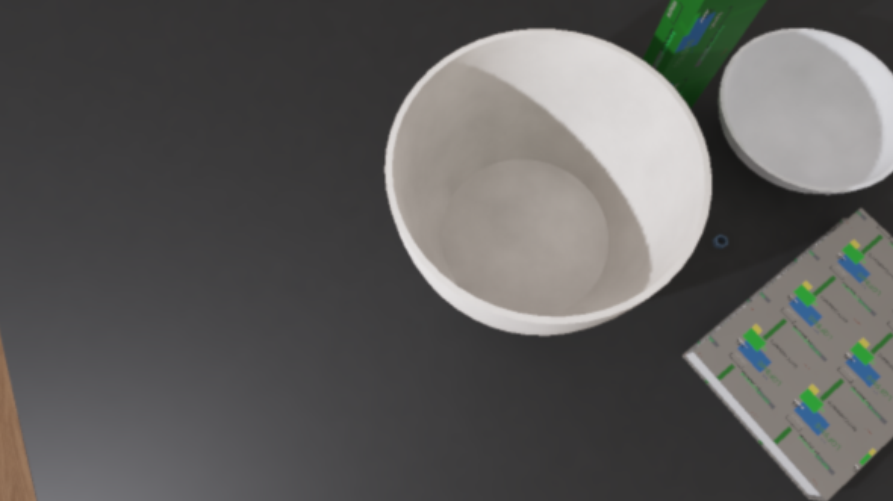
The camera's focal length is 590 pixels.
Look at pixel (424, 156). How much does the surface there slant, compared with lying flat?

79 deg

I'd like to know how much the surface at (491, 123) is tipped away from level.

74 deg

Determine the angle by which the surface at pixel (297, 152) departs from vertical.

90 deg

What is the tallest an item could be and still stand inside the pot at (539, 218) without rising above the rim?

12.7 cm

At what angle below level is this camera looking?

72 deg

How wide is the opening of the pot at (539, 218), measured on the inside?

18.7 cm

